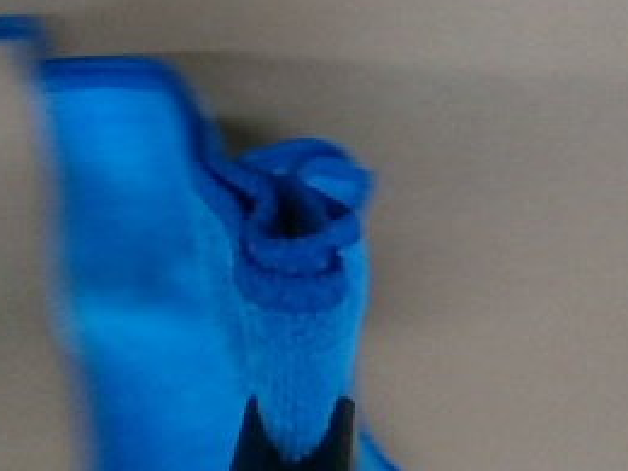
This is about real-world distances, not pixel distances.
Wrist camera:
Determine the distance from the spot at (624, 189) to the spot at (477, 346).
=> ~6.4 centimetres
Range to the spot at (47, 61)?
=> ~24.6 centimetres
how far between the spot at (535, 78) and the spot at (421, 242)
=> ~5.8 centimetres
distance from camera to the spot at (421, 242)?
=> ~27.4 centimetres
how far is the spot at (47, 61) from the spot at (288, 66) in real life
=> ~6.4 centimetres
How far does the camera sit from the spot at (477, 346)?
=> ~28.6 centimetres
